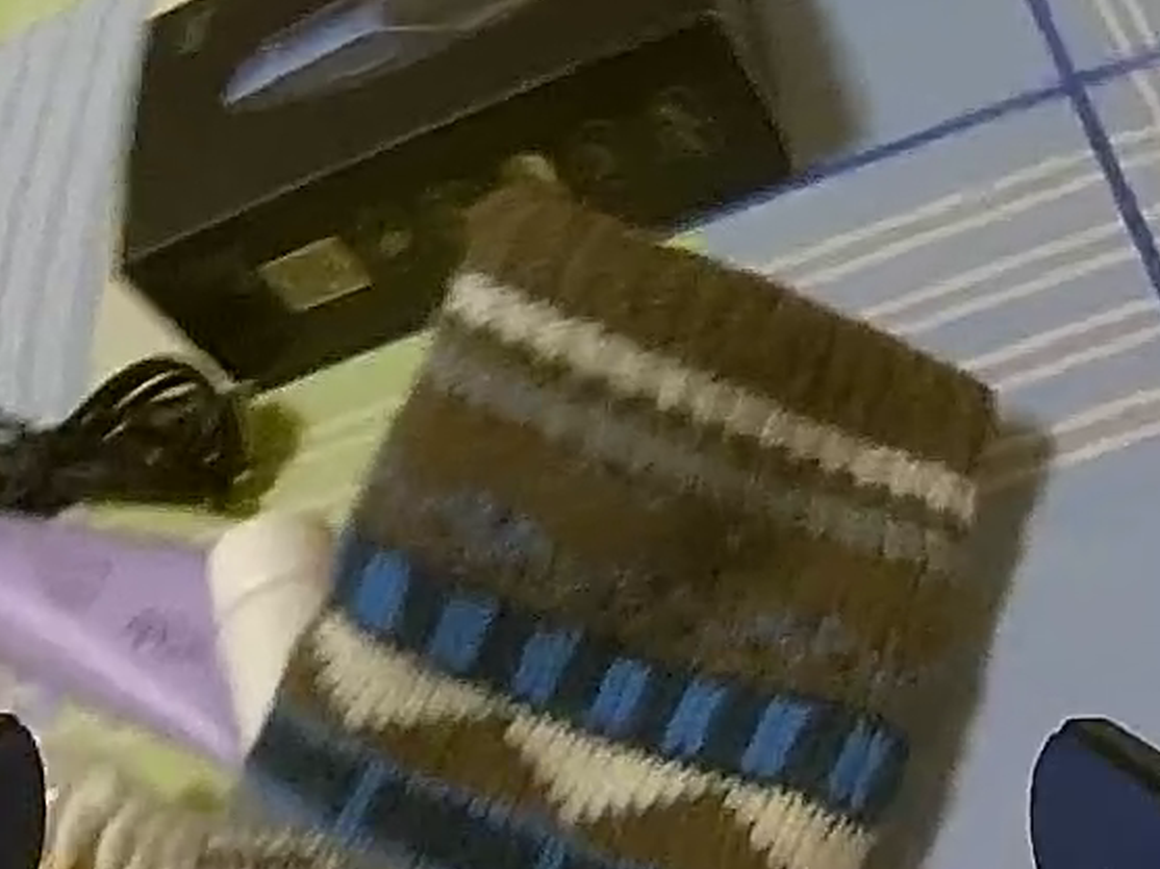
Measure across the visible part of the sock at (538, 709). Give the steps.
Real span ≈ 8.5 cm
Endpoints: (319, 616), (867, 850)
Span in pixels = √((867 - 319)² + (850 - 616)²) = 596 px
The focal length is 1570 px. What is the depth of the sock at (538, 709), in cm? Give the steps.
Depth = focal length × real span / span in pixels = 1570 × 8.5 / 596 = 22.4 cm
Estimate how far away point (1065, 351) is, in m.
0.251
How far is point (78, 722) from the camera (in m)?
0.297
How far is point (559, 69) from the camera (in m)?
0.274
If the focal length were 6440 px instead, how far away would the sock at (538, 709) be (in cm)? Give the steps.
Depth = focal length × real span / span in pixels = 6440 × 8.5 / 596 = 91.8 cm
